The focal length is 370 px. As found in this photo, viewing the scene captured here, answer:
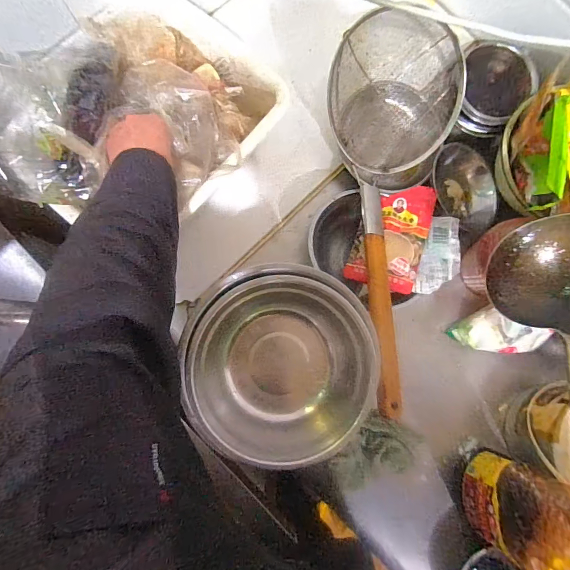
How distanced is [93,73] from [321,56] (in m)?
0.447

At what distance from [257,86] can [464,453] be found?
0.731 metres

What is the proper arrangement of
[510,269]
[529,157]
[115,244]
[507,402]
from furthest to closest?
1. [507,402]
2. [529,157]
3. [510,269]
4. [115,244]

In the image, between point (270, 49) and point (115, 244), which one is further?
point (270, 49)

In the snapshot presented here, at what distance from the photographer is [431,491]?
0.635m

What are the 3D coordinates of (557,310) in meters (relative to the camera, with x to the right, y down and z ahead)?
(0.278, 0.026, 0.375)

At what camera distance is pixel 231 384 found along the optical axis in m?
0.503

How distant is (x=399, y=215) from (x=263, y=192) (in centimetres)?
25.3

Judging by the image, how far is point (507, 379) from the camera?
680mm

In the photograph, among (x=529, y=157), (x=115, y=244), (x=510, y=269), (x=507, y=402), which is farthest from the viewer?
(x=507, y=402)

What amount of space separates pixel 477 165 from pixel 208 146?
50.3 cm

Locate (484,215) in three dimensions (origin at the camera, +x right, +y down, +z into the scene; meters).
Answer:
(0.375, -0.130, 0.690)

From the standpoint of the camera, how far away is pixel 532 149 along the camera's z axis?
0.592m

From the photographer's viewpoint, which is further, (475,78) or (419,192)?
(475,78)

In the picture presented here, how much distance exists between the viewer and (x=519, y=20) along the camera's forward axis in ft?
2.178

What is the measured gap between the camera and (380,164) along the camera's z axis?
0.691m

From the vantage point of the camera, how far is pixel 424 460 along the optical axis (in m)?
0.645

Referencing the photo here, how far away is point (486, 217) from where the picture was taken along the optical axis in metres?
0.690

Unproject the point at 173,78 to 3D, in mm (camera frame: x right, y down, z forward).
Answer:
(-162, -299, 534)

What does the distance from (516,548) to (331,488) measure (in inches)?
10.55

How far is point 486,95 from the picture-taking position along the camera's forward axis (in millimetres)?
710

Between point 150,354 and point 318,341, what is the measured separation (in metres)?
0.249

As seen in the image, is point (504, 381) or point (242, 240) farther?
point (242, 240)
